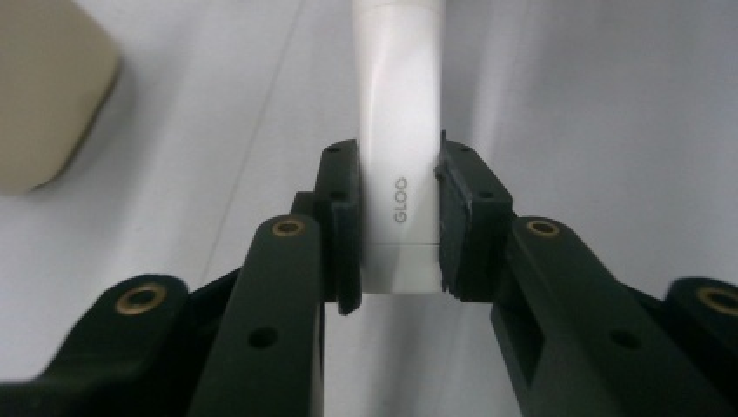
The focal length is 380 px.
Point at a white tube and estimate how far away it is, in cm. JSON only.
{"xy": [397, 25], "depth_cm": 8.5}
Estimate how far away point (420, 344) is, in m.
0.124
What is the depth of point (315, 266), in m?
0.067
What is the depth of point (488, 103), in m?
0.139
